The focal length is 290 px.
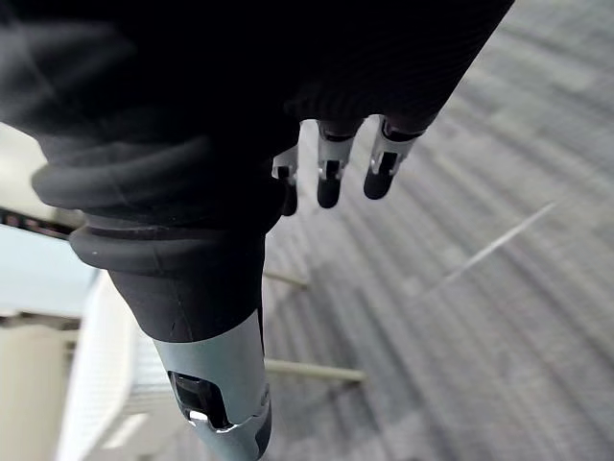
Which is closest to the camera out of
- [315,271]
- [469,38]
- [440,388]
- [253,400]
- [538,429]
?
[469,38]

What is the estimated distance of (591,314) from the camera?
1.537 feet

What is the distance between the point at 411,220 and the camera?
31.06 inches

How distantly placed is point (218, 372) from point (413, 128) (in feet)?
0.332

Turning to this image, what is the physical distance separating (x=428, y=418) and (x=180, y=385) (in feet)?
2.323

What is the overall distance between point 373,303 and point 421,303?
0.141 meters

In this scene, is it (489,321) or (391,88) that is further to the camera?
(489,321)

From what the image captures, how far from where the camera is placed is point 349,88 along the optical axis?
0.066 metres

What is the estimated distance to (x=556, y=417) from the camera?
0.467 m

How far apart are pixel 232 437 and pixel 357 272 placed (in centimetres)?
82.6

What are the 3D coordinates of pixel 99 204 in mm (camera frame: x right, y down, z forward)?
(-34, -6, 49)

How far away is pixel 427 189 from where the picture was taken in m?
0.771

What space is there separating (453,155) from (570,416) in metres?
0.578

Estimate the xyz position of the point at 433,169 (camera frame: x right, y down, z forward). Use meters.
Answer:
(0.352, -0.192, 0.772)

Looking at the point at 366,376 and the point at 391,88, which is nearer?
the point at 391,88

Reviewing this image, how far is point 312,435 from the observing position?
0.841 metres

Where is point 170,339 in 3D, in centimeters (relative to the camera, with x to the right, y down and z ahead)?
(-3.0, 2.2, 6.6)

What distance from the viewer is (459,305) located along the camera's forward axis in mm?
636

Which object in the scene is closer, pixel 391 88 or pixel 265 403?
pixel 391 88

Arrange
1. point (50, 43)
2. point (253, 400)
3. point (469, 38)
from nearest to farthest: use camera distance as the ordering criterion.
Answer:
point (50, 43) < point (469, 38) < point (253, 400)

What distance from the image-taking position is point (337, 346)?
34.11 inches

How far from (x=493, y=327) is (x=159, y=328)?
674 mm

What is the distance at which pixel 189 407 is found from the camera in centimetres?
7.9
